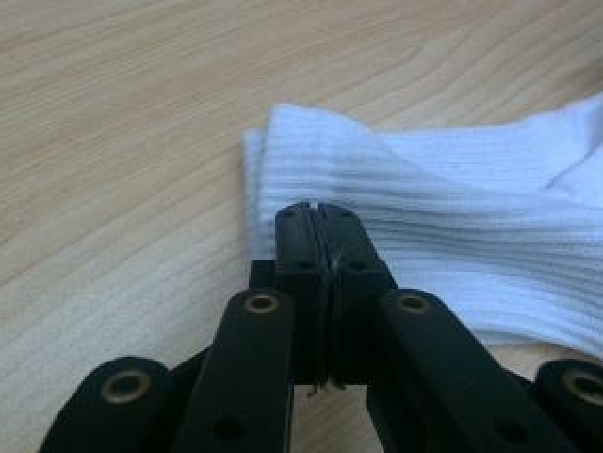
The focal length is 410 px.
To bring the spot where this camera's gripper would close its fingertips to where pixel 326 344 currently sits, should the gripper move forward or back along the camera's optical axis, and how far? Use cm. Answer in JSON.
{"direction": "back", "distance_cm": 3.4}

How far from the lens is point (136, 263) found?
0.121 metres

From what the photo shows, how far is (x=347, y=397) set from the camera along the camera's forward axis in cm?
10.5

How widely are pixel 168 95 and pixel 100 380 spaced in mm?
121

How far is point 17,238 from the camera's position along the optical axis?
0.403 ft

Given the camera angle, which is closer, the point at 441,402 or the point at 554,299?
the point at 441,402

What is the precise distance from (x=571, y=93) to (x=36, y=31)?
8.47 inches

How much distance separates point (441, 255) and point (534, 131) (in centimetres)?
7.1

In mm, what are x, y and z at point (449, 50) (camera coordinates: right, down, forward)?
(58, -70, 165)

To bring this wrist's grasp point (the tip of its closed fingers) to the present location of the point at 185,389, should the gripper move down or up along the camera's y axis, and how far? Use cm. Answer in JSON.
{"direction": "down", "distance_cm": 1.8}

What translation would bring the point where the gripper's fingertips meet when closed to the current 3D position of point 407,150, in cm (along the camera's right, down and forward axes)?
(3.3, -3.3, 2.6)

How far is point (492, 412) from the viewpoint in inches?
1.97

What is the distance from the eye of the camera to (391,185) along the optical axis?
10.5cm

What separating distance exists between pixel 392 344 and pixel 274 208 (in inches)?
2.05

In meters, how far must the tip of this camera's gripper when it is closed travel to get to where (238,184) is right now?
0.038

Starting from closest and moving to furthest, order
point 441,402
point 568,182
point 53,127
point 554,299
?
point 441,402 < point 554,299 < point 568,182 < point 53,127

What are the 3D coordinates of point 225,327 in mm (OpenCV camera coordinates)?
(-12, 16, 64)

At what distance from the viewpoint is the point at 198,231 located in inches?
4.97

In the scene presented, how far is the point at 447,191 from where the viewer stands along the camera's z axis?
0.333 ft

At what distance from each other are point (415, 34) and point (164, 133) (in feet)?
0.355

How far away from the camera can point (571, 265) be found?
0.097 meters

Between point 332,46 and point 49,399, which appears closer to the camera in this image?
point 49,399

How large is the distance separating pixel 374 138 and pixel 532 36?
0.105m

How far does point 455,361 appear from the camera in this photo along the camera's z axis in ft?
0.192

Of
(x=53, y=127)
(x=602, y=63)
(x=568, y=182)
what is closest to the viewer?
(x=568, y=182)

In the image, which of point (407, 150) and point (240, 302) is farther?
point (407, 150)

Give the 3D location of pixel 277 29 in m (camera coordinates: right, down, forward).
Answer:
(-0.010, -0.082, 0.170)
